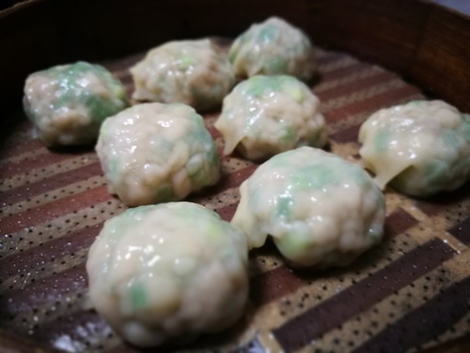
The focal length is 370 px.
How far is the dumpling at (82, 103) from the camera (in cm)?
17.1
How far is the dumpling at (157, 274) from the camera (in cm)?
10.6
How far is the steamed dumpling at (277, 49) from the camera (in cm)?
22.3
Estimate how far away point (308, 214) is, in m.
0.11
